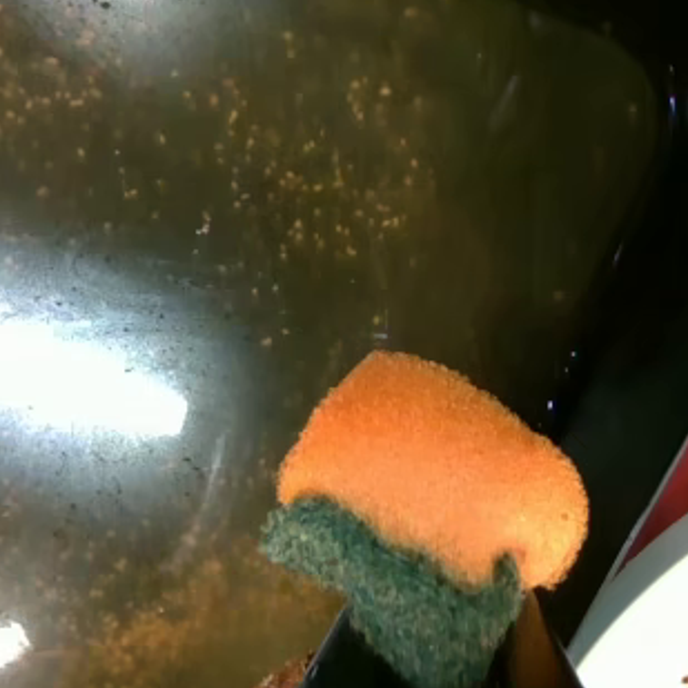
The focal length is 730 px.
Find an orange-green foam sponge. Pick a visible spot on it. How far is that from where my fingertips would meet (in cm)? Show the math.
Where the fingertips would meet: at (439, 590), depth: about 9.5 cm
Orange-green foam sponge: at (417, 453), depth: about 7.9 cm
Forward = object depth - fingertip depth = 7.9 - 9.5 = -1.6 cm
Right of the fingertips: about -0.2 cm
Down from the fingertips: about -2.1 cm
Distance = sqrt(forward^2 + right^2 + down^2) = sqrt((-1.6)^2 + (-0.2)^2 + (-2.1)^2) = 2.6 cm
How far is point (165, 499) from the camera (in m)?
0.153
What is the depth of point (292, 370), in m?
0.142
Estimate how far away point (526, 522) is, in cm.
7.8
